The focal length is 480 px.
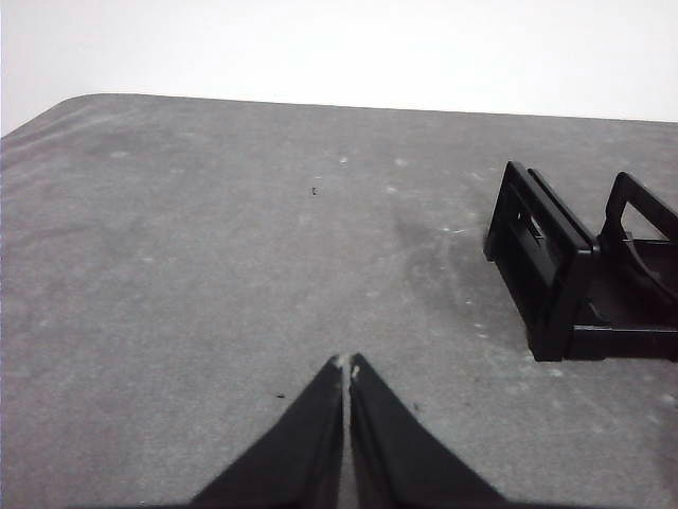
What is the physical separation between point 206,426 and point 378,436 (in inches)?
7.13

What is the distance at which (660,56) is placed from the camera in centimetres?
66.4

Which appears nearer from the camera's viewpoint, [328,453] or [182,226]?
[328,453]

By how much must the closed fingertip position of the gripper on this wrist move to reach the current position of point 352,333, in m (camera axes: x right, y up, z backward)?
(0.002, -0.019, -0.177)

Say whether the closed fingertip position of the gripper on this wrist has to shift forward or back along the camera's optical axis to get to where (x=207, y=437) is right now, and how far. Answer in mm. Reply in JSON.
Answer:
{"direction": "forward", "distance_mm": 110}

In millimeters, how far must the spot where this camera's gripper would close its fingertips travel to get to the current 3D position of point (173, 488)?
138

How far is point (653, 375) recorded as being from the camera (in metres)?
0.284

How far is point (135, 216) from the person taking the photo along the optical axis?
404 millimetres

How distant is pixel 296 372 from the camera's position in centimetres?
27.1

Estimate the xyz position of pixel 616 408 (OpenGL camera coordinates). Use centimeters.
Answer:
(14.6, -8.3, -26.2)

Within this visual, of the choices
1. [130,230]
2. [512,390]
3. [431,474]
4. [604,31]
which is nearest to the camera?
[431,474]

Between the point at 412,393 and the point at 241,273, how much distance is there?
15.3 centimetres

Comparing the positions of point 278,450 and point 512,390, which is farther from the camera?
point 512,390

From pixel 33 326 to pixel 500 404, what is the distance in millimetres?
275

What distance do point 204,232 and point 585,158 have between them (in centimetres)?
44.8

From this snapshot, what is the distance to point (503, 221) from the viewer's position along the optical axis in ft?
1.166

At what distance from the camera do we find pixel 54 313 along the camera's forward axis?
0.301m

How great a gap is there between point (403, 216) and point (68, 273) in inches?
10.44

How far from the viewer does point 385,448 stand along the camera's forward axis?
0.080 meters

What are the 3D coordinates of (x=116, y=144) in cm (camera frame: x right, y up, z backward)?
(-25.4, 12.2, -53.2)

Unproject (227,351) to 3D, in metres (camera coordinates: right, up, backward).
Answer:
(-0.070, -0.056, -0.282)

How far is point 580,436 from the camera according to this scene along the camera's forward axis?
24.6cm

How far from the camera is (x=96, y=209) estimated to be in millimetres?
411

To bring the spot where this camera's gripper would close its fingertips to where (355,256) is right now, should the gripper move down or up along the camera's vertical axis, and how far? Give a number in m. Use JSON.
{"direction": "up", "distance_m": 0.029}

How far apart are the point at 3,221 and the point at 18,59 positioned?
1.360 ft

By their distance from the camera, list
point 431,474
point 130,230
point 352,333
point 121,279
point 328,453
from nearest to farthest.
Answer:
point 431,474 → point 328,453 → point 352,333 → point 121,279 → point 130,230

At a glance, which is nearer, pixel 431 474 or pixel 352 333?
pixel 431 474
